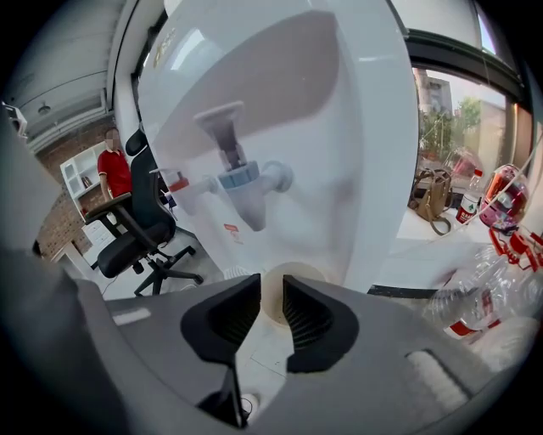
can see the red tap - Yes.
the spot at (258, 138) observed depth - 9.9 cm.
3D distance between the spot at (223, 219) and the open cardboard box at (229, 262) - No open cardboard box in this image.
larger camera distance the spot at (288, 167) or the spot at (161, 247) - The spot at (161, 247).
